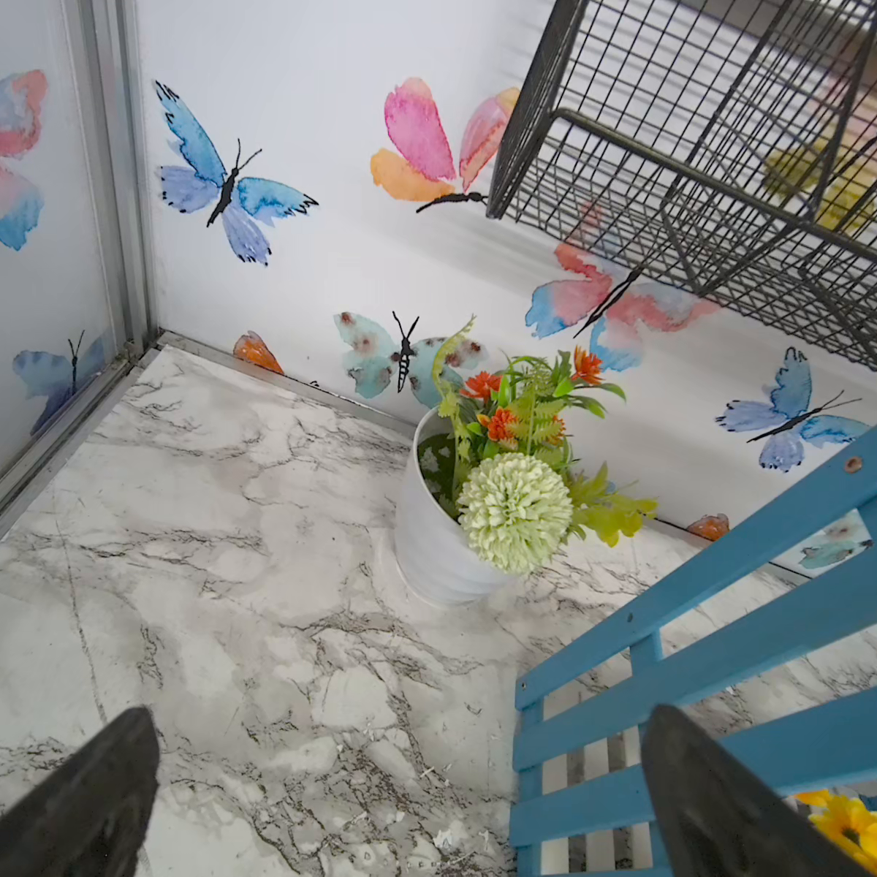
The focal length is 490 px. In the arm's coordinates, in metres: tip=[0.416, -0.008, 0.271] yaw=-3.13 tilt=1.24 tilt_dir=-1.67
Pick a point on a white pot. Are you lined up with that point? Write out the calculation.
White pot: at (431, 547)
Going straight down, the gripper lands at: (251, 866)
Gap right in the picture ~ 0.086 m
Gap up in the picture ~ 0.160 m
Picture right, in the arm's axes = (cos(yaw), sin(yaw)) = (cos(-3.13), sin(-3.13)) = (-1.000, -0.012)
Picture up, in the arm's axes = (-sin(yaw), cos(yaw)) = (0.012, -1.000)
Move = gap right * picture right + gap up * picture up = 0.086 * (-1.000, -0.012) + 0.160 * (0.012, -1.000) = (-0.084, -0.161) m
Target = tip + move = (0.416, -0.008) + (-0.084, -0.161) = (0.332, -0.169) m
Distance to move = sqrt((-0.084)**2 + (-0.161)**2) = 0.182 m
Lined up (within 0.02 m)? 0.182 >= 0.02, so no
